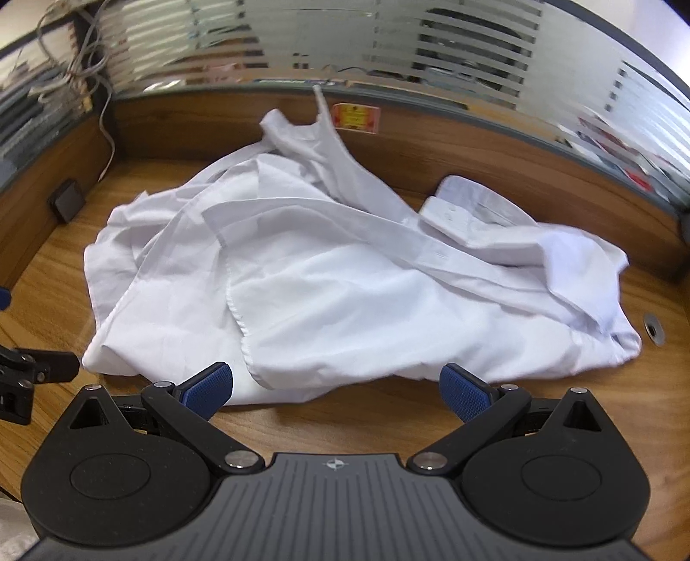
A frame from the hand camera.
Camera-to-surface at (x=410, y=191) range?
46.5 centimetres
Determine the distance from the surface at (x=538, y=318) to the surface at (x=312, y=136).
34.1 centimetres
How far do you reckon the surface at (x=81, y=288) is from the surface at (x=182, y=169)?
27.2 centimetres
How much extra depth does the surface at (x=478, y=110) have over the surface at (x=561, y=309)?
5.9 centimetres
